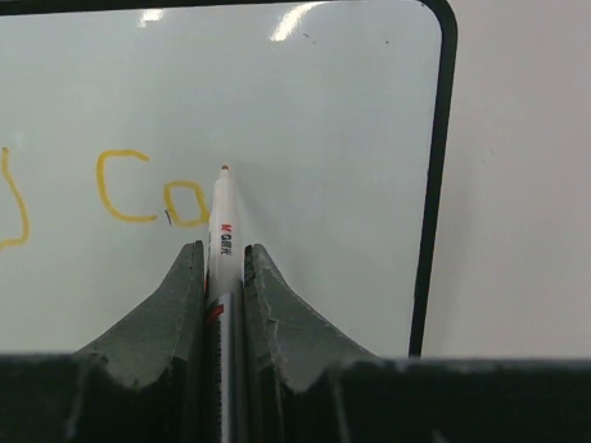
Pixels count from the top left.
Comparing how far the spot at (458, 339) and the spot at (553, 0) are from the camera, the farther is the spot at (553, 0).
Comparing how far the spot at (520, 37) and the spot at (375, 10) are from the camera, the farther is the spot at (520, 37).
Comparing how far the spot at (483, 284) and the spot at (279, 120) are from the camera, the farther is the spot at (483, 284).
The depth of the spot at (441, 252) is 0.368 meters.
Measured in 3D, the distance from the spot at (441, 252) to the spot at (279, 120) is 0.199 meters.
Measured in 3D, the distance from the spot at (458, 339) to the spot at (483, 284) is 0.041 meters.
